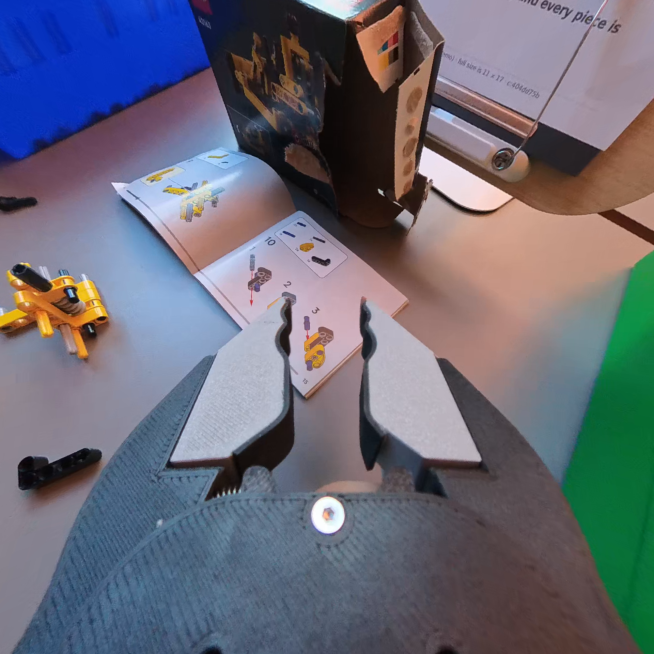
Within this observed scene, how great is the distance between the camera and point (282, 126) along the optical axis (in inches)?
8.02

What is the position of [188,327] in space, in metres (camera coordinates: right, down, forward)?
(-0.091, 0.000, 0.181)

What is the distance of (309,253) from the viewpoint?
210 millimetres

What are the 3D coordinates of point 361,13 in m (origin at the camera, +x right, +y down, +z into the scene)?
(0.015, -0.140, 0.122)

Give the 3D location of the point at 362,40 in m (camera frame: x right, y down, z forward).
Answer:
(0.016, -0.130, 0.125)

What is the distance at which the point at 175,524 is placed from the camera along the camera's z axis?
4.8 centimetres

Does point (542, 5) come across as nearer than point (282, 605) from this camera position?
No

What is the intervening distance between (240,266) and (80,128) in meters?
0.236

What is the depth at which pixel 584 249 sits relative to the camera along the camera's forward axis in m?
0.235

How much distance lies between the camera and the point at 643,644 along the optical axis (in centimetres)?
8.2

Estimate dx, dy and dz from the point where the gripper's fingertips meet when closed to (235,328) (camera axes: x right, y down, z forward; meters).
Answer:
(-0.060, 0.015, 0.029)

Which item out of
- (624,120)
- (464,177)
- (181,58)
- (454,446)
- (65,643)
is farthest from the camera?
(181,58)

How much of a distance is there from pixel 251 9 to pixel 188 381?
20.3 centimetres

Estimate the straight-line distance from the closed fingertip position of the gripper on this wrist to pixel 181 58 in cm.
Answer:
35.5

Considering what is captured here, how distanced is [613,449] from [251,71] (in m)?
0.306

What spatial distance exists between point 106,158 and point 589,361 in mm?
424

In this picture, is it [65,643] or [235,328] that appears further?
[235,328]

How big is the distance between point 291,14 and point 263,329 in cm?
15.9

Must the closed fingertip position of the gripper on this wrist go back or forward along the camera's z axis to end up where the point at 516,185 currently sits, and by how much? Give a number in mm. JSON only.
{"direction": "forward", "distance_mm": 27}

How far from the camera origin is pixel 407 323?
19.2 centimetres

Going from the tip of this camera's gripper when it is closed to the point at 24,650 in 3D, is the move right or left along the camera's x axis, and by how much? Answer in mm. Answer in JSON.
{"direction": "left", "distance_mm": 42}

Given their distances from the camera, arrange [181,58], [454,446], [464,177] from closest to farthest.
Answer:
[454,446] → [464,177] → [181,58]

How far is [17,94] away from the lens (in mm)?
216

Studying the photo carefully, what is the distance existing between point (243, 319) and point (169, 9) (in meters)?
0.330

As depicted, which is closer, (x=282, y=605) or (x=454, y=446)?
(x=282, y=605)

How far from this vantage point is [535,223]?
0.246m

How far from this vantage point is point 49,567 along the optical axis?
12.3 centimetres
